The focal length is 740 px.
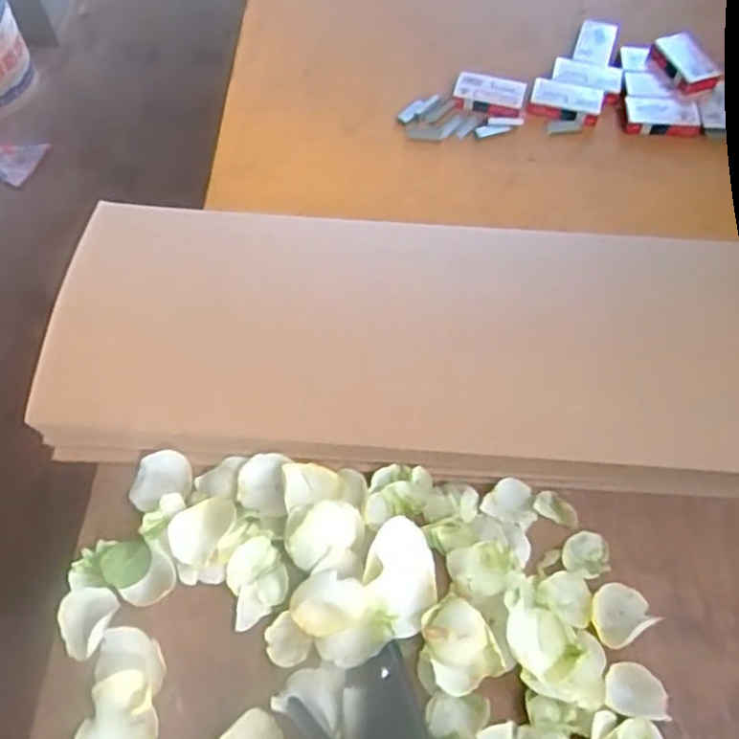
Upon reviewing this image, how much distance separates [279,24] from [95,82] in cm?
121.6

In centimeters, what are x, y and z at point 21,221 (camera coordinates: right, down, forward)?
(-75.3, -32.0, 159.8)

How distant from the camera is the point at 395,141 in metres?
0.731

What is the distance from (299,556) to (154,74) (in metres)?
1.656

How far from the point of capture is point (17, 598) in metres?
1.278

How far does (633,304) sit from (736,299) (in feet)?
0.257

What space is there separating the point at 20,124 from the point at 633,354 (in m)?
1.643

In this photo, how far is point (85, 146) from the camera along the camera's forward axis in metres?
1.721

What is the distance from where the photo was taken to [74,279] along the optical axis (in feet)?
1.898

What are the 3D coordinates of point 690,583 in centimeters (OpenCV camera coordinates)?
(22.4, 14.9, 51.5)

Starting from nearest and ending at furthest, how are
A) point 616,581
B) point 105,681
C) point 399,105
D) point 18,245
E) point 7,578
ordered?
point 105,681 → point 616,581 → point 399,105 → point 7,578 → point 18,245

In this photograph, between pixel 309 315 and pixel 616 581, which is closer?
pixel 616 581

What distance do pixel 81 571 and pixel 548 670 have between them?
318 mm

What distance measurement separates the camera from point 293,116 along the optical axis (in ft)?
2.433

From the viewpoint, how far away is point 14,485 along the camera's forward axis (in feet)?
4.272

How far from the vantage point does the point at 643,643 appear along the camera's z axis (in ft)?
1.611

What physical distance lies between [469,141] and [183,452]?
1.391ft

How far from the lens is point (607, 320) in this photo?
56.6 cm

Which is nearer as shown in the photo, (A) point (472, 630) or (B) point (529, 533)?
(A) point (472, 630)

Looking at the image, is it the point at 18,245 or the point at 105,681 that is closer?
the point at 105,681

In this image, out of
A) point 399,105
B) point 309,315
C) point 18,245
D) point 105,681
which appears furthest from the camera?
point 18,245

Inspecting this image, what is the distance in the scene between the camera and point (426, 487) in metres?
0.538

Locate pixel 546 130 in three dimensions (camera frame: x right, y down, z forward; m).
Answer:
(0.178, -0.241, 0.746)
